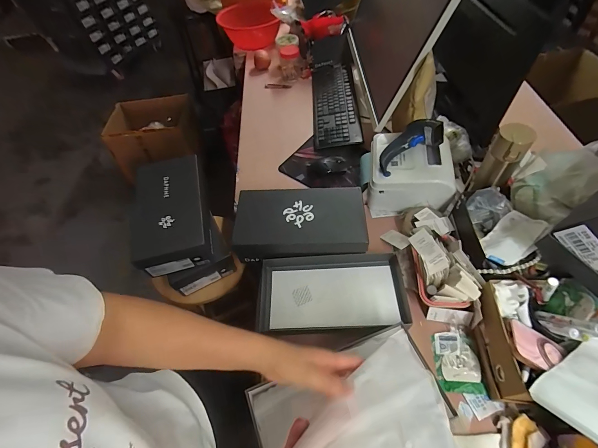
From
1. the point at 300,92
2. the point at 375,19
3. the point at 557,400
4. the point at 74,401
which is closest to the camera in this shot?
the point at 74,401

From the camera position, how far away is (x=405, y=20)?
4.264 ft

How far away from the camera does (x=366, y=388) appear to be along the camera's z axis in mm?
388

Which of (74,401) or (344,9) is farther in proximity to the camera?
(344,9)

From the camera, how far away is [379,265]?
0.687 meters

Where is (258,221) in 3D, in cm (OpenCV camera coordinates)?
(-9.3, -0.5, 68.1)

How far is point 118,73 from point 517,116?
248.4cm

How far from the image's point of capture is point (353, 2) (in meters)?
1.066

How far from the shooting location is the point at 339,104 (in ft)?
3.314

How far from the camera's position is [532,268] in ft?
1.756

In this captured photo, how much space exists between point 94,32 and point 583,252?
2649 millimetres

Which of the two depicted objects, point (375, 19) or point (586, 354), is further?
point (375, 19)

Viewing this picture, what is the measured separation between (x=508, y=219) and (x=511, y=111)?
0.276 m

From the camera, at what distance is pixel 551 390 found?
0.418 meters

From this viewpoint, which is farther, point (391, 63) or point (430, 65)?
point (391, 63)

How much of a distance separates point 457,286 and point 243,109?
100.9 cm

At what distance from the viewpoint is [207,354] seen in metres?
0.383

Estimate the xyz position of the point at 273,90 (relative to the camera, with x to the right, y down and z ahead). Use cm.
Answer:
(-9.6, -50.7, 113.2)

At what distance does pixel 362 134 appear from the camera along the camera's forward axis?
3.000ft

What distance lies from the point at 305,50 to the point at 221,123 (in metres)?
0.685

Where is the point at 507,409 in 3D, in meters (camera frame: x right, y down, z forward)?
(0.360, 0.321, 0.515)

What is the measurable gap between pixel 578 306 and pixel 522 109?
0.449m

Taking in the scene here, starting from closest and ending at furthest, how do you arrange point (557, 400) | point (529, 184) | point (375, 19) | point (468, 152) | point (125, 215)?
point (557, 400) → point (529, 184) → point (468, 152) → point (375, 19) → point (125, 215)
